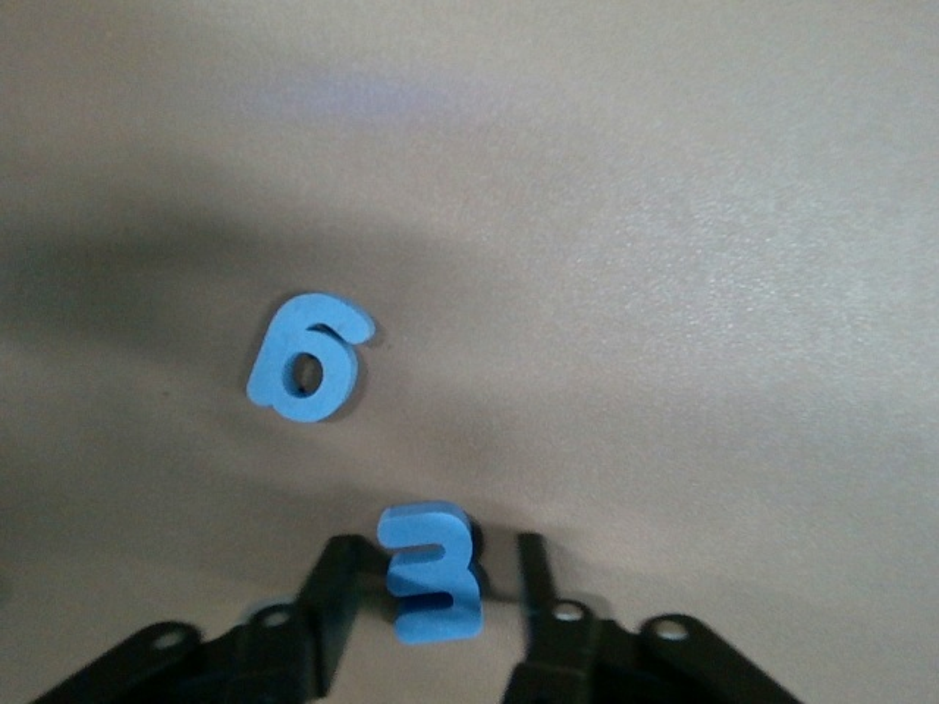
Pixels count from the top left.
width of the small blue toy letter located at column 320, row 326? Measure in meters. 0.024
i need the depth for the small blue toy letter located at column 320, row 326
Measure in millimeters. 141
